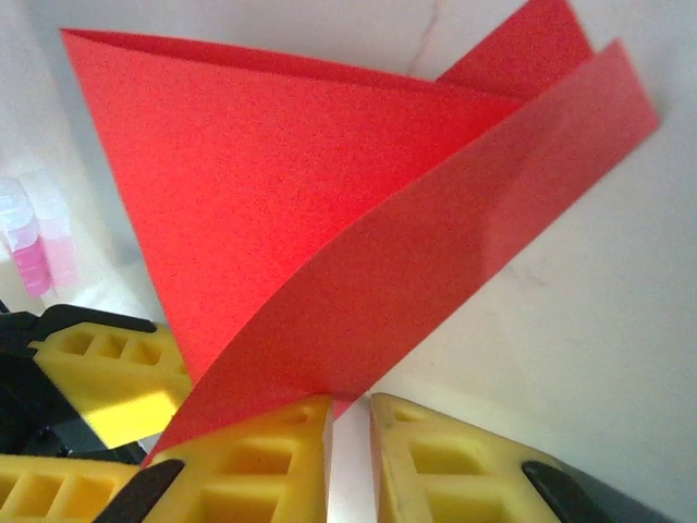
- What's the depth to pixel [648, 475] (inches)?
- Around 2.1 inches
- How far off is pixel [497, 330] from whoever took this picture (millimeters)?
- Around 63 millimeters
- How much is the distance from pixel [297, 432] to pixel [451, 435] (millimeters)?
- Around 26 millimeters
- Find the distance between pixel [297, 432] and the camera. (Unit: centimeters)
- Around 7.2 centimeters
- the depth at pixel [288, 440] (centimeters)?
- Around 7.0 centimeters
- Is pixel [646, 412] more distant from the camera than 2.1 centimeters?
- Yes
